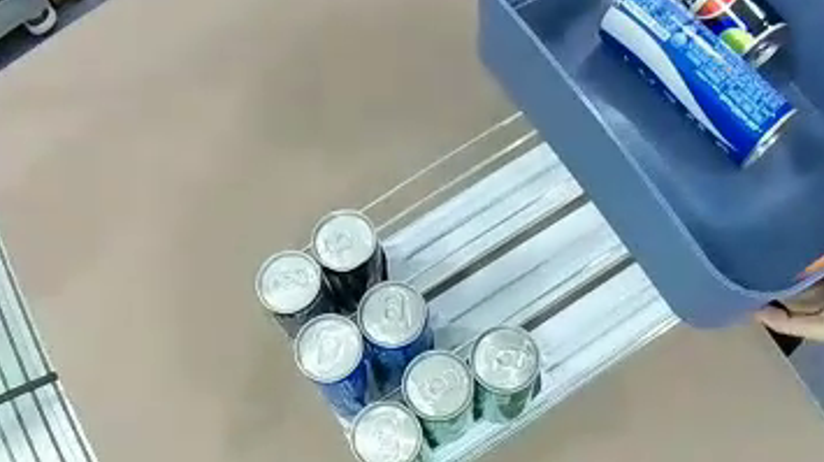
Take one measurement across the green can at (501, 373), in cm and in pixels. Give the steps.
Physical size ≈ 4.7 cm
Opposite edges: (474, 373), (539, 373)
Size in the image = 539 − 474 = 65 px
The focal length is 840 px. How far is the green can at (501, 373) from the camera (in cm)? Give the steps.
Depth = focal length × physical size / size in the image = 840 × 4.7 / 65 = 60.7 cm
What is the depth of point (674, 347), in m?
0.750
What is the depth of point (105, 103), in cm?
83.2
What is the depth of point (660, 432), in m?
0.730
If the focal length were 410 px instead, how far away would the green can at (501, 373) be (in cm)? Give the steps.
Depth = focal length × physical size / size in the image = 410 × 4.7 / 65 = 29.6 cm
